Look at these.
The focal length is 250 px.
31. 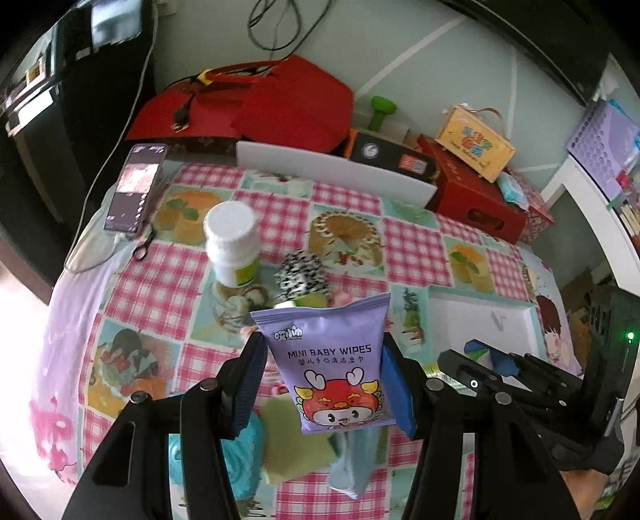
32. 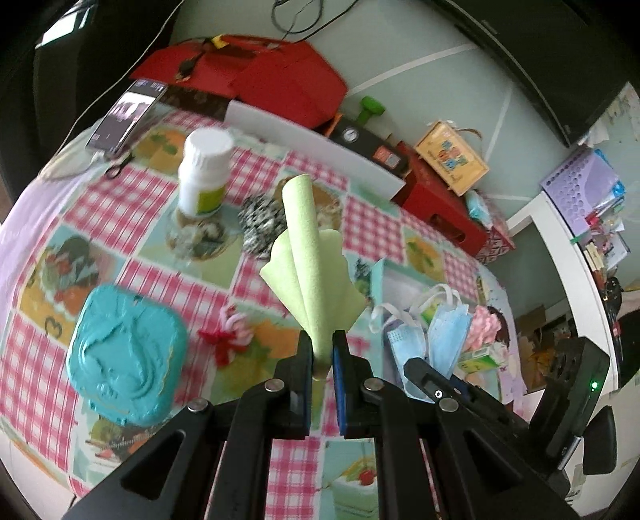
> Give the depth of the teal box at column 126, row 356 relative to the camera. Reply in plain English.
By my estimate, the teal box at column 126, row 356 is 10.5 cm from the camera.
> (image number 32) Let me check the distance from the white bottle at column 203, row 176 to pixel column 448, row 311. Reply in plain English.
The distance separating the white bottle at column 203, row 176 and pixel column 448, row 311 is roughly 25.4 cm.
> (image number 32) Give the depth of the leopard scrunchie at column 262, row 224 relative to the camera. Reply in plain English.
Along the camera's viewing axis, the leopard scrunchie at column 262, row 224 is 26.8 cm out.
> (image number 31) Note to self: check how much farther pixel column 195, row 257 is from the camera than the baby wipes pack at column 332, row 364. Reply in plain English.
The front-to-back separation from the baby wipes pack at column 332, row 364 back to pixel column 195, row 257 is 18.7 cm.
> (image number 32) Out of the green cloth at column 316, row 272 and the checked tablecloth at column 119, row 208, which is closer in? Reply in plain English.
The nearer to the camera, of the green cloth at column 316, row 272 and the checked tablecloth at column 119, row 208, is the green cloth.
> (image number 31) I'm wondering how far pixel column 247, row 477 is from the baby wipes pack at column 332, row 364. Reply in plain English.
In the real scene, the baby wipes pack at column 332, row 364 and pixel column 247, row 477 are separated by 11.7 cm, point to point.
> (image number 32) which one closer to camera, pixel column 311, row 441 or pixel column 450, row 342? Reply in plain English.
Of pixel column 311, row 441 and pixel column 450, row 342, the one in front from the camera's view is pixel column 450, row 342.
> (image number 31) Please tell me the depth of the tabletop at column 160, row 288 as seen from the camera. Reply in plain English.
The distance from the camera to the tabletop at column 160, row 288 is 26.2 cm.
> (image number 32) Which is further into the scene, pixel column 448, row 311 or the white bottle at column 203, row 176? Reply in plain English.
Of the pair pixel column 448, row 311 and the white bottle at column 203, row 176, the one farther out is the white bottle at column 203, row 176.
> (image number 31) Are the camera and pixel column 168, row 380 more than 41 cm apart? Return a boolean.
False
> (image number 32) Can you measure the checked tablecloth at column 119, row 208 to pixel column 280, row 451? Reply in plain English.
The checked tablecloth at column 119, row 208 and pixel column 280, row 451 are 32.1 cm apart.
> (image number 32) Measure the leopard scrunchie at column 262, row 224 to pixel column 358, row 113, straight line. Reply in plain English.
A straight line from the leopard scrunchie at column 262, row 224 to pixel column 358, row 113 would be 58.8 cm long.
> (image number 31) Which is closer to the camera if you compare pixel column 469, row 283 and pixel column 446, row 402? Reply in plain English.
Comparing pixel column 469, row 283 with pixel column 446, row 402, the nearer to the camera is pixel column 446, row 402.
